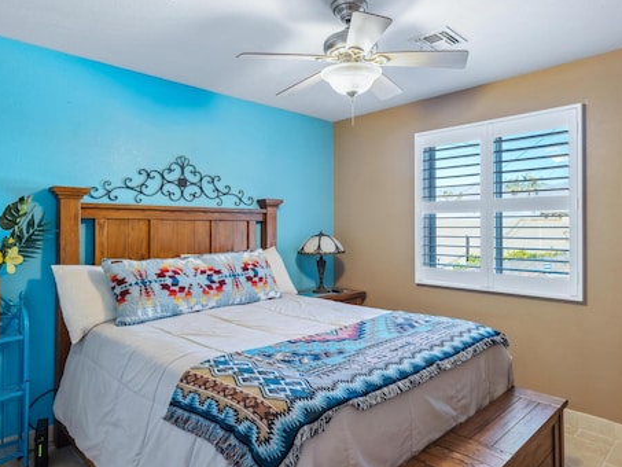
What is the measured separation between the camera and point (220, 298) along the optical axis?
9.24ft

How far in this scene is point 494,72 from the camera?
9.72ft

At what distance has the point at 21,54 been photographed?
105 inches

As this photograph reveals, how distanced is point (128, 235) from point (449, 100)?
8.90 ft

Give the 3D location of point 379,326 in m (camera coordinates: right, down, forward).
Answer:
(0.39, 0.51, 2.32)

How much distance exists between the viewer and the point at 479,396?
6.71 feet

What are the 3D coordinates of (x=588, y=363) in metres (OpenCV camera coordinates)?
(1.86, 0.87, 2.71)

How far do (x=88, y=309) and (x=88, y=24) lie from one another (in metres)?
1.60

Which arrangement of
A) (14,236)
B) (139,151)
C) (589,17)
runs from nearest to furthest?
(589,17) < (14,236) < (139,151)

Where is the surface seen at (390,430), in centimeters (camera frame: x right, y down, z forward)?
(30, 73, 156)

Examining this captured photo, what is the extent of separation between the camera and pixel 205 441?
1.43 meters

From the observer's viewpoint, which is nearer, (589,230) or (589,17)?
(589,17)

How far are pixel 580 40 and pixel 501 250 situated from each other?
151cm

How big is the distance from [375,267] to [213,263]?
1.74 m

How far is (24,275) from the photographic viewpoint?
267cm

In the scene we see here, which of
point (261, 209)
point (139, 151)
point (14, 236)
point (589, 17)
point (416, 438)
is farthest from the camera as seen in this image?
point (261, 209)

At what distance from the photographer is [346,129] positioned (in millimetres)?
4336

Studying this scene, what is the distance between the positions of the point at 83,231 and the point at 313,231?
2.09 metres

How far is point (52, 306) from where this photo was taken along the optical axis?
276cm

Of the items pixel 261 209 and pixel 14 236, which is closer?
pixel 14 236

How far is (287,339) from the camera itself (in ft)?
6.83

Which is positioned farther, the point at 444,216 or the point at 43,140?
the point at 444,216

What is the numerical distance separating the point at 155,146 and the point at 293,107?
1342mm
